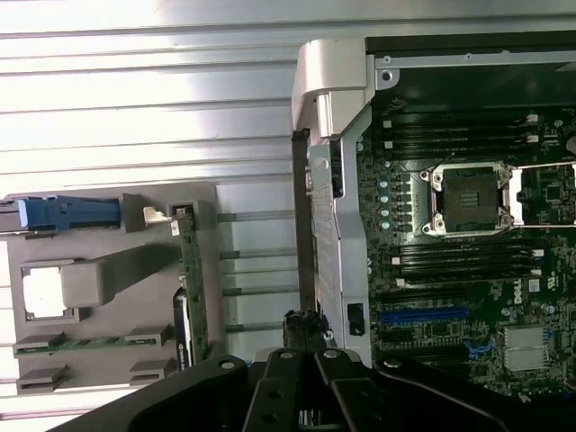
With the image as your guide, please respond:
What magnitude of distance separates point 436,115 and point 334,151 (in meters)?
0.192

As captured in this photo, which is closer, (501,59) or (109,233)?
(501,59)

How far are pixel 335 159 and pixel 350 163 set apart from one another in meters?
0.010

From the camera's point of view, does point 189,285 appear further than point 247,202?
No

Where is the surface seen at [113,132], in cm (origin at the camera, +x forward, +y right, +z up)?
(37.2, -18.3, 9.2)

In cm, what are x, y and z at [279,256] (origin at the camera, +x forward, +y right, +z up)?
(38.1, -0.8, -3.8)

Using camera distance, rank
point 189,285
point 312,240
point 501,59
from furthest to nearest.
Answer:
point 312,240, point 189,285, point 501,59

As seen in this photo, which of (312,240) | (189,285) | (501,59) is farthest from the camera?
(312,240)

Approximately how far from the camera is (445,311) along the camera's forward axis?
0.365 m

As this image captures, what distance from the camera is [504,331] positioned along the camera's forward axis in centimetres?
36.7

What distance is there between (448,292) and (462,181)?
115 millimetres

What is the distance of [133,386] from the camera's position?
380mm

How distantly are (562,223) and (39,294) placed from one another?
1.783 ft

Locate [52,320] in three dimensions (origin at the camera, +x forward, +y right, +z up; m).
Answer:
(0.357, -0.239, -0.103)

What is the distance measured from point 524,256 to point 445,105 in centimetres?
17.7

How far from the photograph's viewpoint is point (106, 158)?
14.66 inches

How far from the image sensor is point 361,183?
360mm

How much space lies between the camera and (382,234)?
1.191ft

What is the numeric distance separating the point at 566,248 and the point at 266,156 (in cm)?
33.2

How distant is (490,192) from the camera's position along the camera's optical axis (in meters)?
0.362

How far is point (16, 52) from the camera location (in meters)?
0.367

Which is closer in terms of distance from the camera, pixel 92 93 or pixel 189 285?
pixel 189 285

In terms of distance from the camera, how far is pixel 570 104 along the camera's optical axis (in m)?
0.361
